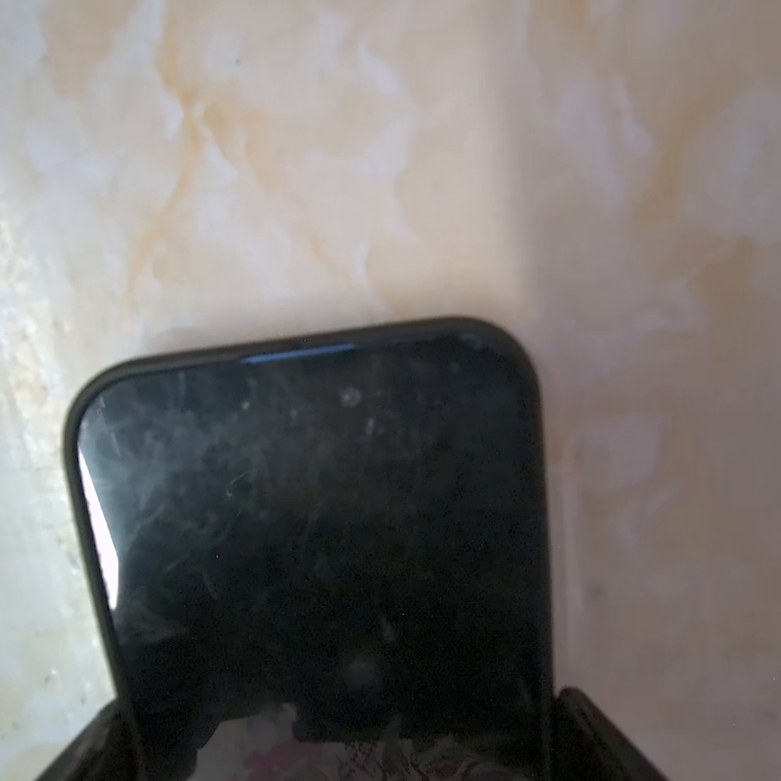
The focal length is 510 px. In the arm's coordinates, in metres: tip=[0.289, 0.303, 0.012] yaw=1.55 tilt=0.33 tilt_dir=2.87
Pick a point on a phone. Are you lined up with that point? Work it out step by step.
Phone: at (309, 483)
Spot straight below the gripper: (340, 720)
Error right in the image ≈ -0.005 m
Error up in the image ≈ 0.044 m
Image right, in the arm's axes = (cos(yaw), sin(yaw)) = (cos(1.55), sin(1.55)) = (0.021, 1.000)
Image up, in the arm's axes = (-sin(yaw), cos(yaw)) = (-1.000, 0.021)
Move = error right * image right + error up * image up = -0.005 * (0.021, 1.000) + 0.044 * (-1.000, 0.021) = (-0.044, -0.004) m
Goal = tip + move = (0.289, 0.303) + (-0.044, -0.004) = (0.245, 0.299) m
Length of the move = sqrt((-0.044)^2 + (-0.004)^2) = 0.044 m
Lined up (within 0.02 m)? 0.044 >= 0.02, so no
